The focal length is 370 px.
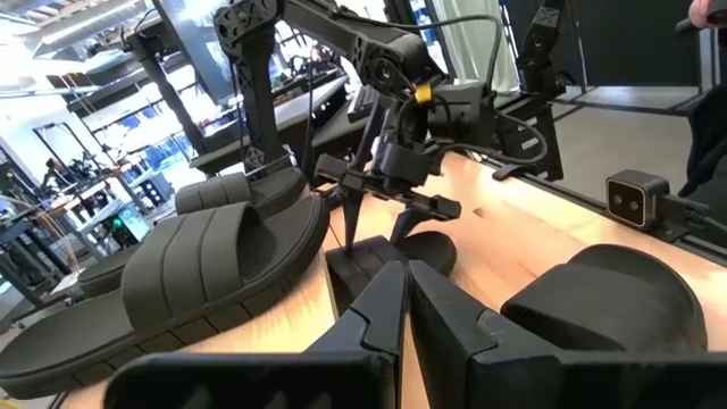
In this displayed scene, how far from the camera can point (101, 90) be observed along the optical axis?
13.207ft

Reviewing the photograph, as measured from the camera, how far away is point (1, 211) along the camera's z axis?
3.208 meters

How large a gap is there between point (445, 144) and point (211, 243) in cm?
28.8

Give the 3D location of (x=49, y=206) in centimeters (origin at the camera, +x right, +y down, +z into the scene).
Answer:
(-301.6, -1.9, 345.9)

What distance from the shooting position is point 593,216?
41.0cm

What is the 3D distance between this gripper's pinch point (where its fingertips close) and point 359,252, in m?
0.344

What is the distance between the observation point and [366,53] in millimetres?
413

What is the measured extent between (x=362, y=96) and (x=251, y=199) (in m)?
0.814

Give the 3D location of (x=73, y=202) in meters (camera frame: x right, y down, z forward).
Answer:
(-2.860, -0.053, 3.548)

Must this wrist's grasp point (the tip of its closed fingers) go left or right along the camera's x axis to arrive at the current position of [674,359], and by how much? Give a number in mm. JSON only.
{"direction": "right", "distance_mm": 20}

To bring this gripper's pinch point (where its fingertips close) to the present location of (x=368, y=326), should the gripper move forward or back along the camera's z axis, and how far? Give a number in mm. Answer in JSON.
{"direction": "back", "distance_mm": 44}

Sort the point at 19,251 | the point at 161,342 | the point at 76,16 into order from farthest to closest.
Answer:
the point at 76,16, the point at 19,251, the point at 161,342

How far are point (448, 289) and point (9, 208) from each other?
4517mm

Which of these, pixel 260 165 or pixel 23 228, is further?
pixel 23 228

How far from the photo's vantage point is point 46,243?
3.384 m

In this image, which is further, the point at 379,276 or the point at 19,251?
the point at 19,251

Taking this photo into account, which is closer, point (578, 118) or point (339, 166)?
point (339, 166)

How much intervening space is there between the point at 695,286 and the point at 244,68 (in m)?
0.579

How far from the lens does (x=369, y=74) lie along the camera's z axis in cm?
42.4

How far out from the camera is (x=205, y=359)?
0.114 ft

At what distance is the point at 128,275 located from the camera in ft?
0.724

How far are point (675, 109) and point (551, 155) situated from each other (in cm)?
212.2

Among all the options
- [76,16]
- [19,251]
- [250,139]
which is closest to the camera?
[250,139]

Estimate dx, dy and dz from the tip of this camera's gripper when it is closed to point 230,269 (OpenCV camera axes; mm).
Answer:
(-93, 18, 114)

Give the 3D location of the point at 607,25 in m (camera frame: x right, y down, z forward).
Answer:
(1.731, -1.315, 2.620)

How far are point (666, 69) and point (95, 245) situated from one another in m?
4.981

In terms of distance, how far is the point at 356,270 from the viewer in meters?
0.422
